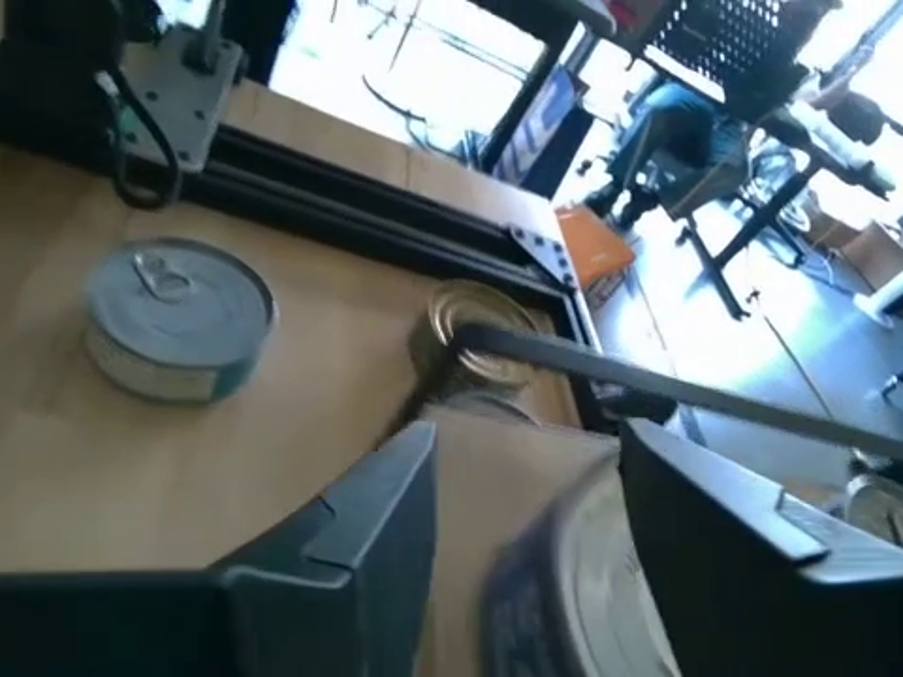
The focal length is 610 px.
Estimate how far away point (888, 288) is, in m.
3.807
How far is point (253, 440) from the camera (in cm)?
30.2
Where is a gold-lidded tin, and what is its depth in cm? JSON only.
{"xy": [465, 301], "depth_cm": 43.3}
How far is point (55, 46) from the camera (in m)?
0.326
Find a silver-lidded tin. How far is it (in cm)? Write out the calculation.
Location: (181, 307)
Edges: (89, 284), (259, 355)
Size in the image = sqrt((259 - 89)^2 + (355 - 284)^2) = 184 px
Physical size ≈ 8.1 cm
Depth = focal length * physical size / size in the image = 610 * 8.1 / 184 = 26.9 cm
